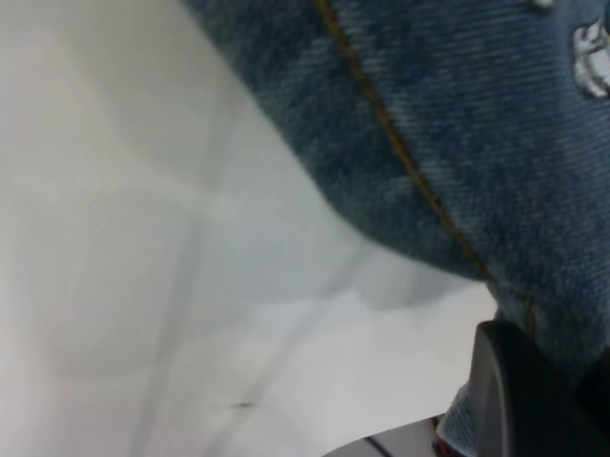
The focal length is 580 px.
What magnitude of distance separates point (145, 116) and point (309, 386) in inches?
3.76

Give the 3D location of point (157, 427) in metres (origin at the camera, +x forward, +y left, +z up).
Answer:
(0.178, 0.047, -0.059)

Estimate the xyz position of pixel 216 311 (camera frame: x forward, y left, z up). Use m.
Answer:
(0.163, 0.026, -0.021)

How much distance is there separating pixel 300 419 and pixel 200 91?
0.360ft

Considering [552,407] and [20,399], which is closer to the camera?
[552,407]

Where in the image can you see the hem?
(448, 171)

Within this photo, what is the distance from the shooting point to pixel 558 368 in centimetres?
10.8

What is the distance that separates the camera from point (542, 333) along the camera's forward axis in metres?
0.120

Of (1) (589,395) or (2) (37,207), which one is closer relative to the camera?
(1) (589,395)

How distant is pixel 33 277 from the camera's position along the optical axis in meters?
0.148

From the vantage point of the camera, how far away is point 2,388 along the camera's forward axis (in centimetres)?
16.1

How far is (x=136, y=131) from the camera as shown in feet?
0.455

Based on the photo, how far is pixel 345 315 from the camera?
173 mm

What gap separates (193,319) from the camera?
0.163 m

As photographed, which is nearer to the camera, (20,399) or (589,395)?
(589,395)

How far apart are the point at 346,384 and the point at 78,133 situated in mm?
108

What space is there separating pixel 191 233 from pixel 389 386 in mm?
85

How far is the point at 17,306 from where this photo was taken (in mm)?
151
